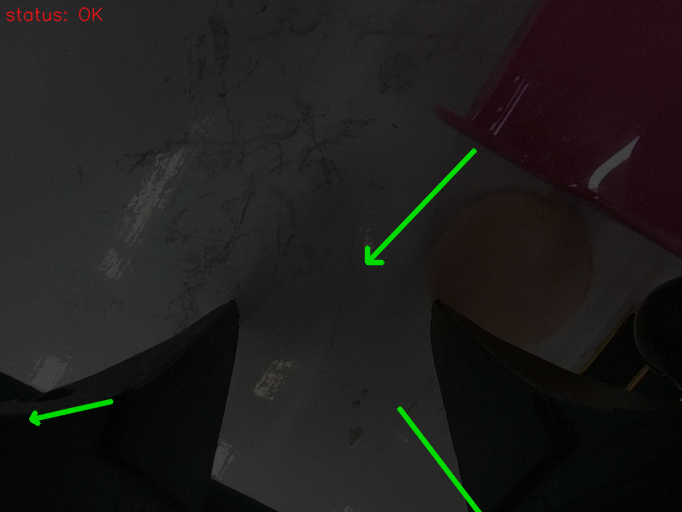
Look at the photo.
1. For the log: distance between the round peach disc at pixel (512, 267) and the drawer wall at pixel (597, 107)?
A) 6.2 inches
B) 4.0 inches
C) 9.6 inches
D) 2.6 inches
D
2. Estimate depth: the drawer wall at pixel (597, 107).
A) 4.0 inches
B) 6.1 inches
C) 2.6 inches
A
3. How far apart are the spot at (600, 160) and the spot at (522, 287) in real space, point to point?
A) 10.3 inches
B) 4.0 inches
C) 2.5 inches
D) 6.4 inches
C
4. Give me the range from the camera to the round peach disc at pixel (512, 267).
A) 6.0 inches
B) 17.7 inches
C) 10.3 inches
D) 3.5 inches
A
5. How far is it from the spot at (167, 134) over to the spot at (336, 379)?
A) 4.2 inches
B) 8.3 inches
A
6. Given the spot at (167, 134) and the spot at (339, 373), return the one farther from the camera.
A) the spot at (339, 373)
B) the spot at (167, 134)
A
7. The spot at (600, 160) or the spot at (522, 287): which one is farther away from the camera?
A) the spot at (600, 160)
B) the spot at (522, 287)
B
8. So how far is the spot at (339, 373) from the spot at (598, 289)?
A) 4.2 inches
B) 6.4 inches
A
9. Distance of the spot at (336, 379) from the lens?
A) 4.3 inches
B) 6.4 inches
B
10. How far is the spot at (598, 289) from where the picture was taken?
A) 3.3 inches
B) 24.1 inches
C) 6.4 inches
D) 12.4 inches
C
